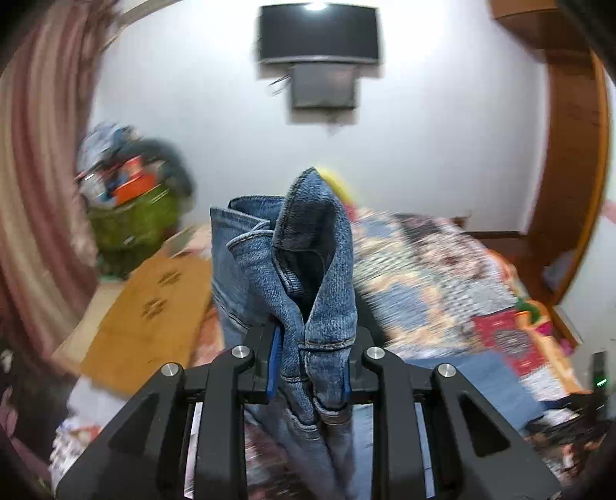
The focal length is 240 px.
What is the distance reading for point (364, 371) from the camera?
70 millimetres

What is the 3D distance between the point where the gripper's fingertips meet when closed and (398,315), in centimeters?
35.2

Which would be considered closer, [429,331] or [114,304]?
[429,331]

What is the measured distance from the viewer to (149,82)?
102.6cm

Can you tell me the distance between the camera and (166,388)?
0.054 metres

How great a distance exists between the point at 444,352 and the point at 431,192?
151.8cm

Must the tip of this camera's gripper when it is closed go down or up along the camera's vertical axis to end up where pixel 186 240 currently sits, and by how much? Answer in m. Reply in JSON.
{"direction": "up", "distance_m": 0.065}

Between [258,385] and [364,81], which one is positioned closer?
[258,385]

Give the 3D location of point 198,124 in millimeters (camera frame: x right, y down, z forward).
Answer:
(-699, -793, 1243)

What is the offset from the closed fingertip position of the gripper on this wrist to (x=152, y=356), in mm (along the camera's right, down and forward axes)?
(-350, 210, 275)

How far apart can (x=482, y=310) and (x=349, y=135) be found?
1241 mm

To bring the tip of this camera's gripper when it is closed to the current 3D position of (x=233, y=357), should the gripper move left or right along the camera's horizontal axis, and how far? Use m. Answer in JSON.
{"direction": "left", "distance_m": 0.025}

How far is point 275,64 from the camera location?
3.550ft

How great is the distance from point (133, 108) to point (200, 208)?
956mm

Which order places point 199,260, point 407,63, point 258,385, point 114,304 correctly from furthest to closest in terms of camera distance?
1. point 407,63
2. point 199,260
3. point 114,304
4. point 258,385

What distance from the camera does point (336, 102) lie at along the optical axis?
116.3 cm

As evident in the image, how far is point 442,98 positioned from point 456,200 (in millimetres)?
804

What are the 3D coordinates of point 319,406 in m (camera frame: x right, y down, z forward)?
(0.005, 0.066, 0.082)

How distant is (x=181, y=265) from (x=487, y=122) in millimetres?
2115

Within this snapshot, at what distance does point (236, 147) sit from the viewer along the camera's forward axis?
134.9 cm

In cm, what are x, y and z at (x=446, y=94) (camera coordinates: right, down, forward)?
(93.6, -104.6, 114.3)

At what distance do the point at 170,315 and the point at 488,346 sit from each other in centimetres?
76.1

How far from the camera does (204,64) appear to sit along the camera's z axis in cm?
103.1

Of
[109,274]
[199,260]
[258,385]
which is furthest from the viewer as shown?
[109,274]

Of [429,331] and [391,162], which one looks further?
[391,162]

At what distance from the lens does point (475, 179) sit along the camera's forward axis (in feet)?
4.836

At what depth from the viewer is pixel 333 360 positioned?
0.077 m
